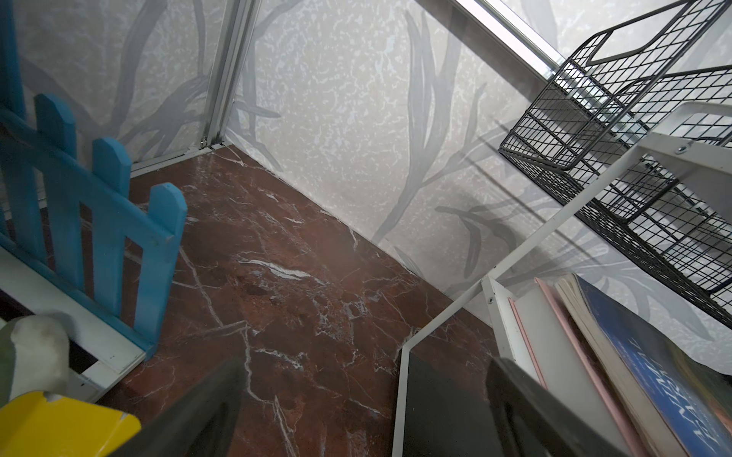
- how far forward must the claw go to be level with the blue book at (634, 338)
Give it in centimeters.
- 8.7 cm
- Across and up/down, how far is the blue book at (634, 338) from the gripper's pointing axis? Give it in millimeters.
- 224 mm right; 85 mm down
